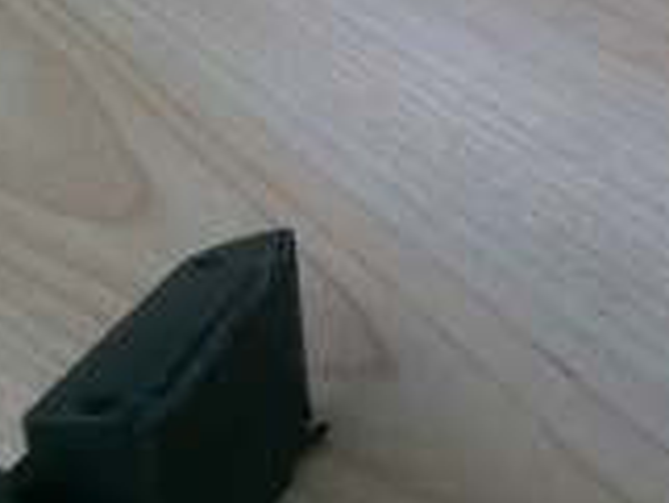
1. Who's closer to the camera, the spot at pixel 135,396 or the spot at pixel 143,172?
the spot at pixel 135,396
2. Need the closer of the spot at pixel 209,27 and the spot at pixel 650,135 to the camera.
the spot at pixel 650,135
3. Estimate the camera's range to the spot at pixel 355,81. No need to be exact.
134mm
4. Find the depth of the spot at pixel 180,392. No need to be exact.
68mm
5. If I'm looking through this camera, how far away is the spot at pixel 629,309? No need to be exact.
110mm
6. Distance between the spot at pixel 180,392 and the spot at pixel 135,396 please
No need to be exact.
3mm
